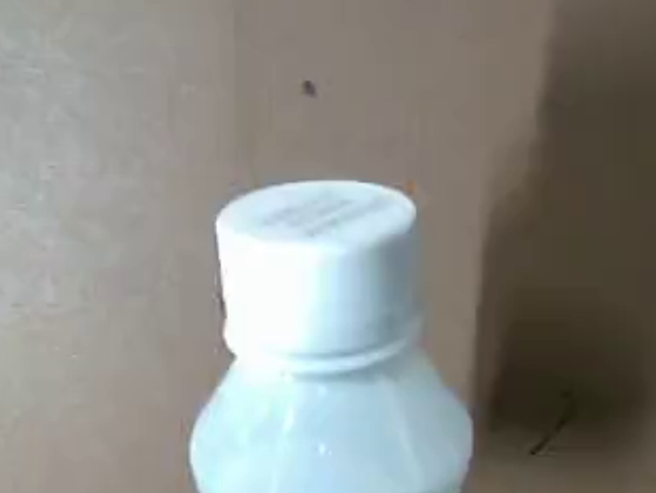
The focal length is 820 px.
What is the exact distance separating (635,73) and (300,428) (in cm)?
10.0

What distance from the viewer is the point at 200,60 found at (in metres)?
0.179

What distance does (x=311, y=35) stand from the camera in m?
0.172

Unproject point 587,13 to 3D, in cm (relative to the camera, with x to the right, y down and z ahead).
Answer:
(5.0, -4.5, 15.8)

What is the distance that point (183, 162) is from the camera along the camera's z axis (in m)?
0.189

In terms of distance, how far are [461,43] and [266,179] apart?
0.052 m

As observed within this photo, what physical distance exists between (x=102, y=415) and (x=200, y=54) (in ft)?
0.328

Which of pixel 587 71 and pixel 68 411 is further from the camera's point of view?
pixel 68 411

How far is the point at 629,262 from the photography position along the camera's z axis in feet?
0.568

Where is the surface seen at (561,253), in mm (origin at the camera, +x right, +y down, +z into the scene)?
(51, 2, 176)

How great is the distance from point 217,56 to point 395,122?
4.0 centimetres

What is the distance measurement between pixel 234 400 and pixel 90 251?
9.8 cm

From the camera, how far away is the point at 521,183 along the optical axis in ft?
0.566

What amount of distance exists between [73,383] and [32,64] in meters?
0.081

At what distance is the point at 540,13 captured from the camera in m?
0.160

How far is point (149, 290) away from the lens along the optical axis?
203mm

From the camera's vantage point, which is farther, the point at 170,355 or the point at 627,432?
the point at 170,355

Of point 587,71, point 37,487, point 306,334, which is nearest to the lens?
point 306,334

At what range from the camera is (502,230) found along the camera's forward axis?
0.177 meters

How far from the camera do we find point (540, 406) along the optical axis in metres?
0.191

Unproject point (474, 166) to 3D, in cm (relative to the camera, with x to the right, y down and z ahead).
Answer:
(3.1, -1.7, 17.4)

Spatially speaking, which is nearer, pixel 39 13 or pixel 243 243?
pixel 243 243

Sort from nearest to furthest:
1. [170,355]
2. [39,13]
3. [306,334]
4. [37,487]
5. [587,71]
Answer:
[306,334] < [587,71] < [39,13] < [170,355] < [37,487]
